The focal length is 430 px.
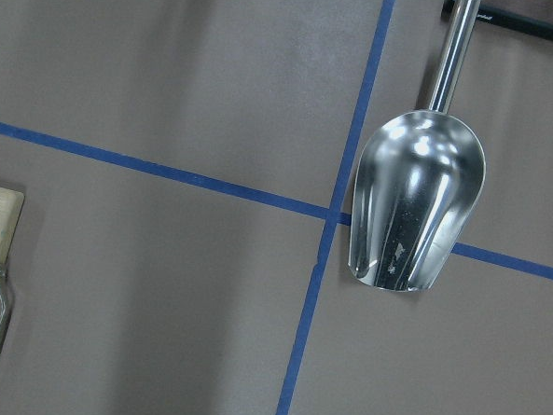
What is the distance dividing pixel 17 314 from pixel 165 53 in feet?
0.844

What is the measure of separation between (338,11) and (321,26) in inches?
0.82

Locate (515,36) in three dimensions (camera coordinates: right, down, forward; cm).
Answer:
(21.0, -15.0, 38.2)

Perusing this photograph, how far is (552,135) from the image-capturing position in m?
0.377

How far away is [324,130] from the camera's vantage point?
0.375 meters

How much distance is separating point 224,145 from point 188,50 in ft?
0.295

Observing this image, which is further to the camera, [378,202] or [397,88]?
[397,88]

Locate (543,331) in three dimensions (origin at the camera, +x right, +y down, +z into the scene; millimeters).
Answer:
(227, 106, 368)

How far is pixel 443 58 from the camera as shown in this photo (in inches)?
13.35

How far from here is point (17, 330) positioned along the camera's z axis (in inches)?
14.19

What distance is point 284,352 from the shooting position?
363 mm

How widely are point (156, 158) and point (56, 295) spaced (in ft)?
0.471

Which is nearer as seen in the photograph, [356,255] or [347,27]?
[356,255]

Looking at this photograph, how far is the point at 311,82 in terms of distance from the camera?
37.8cm

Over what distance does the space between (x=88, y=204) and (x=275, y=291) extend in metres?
0.177

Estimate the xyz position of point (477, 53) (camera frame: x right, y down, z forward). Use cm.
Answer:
(17.6, -13.5, 38.0)

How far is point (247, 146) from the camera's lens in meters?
0.373

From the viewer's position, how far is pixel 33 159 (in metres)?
0.370

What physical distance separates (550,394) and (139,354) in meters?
0.349

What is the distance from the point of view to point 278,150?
14.71 inches
